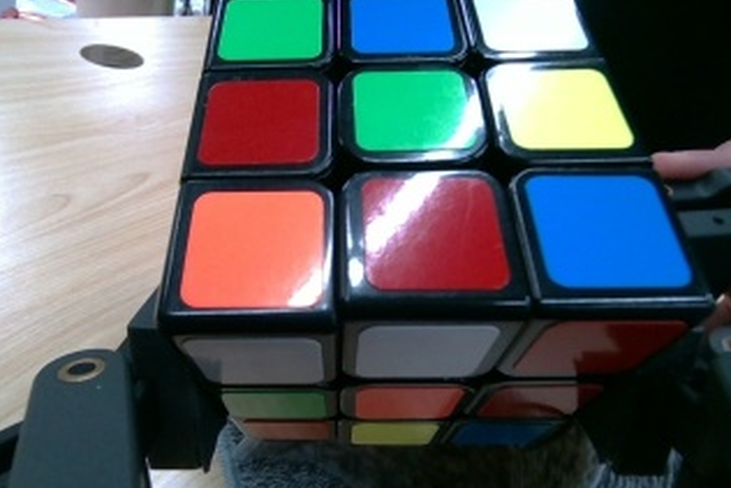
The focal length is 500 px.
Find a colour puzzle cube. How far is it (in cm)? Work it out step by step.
Pixel: (429, 271)
Opposite edges: (176, 218), (674, 218)
Span in pixels = 674 - 176 = 498 px
Real span ≈ 6.5 cm
Distance from the camera = focal length × real span / span in pixels = 500 × 6.5 / 498 = 6.5 cm
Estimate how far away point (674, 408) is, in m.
0.071
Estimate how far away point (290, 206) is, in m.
0.068
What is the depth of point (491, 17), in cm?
8.4
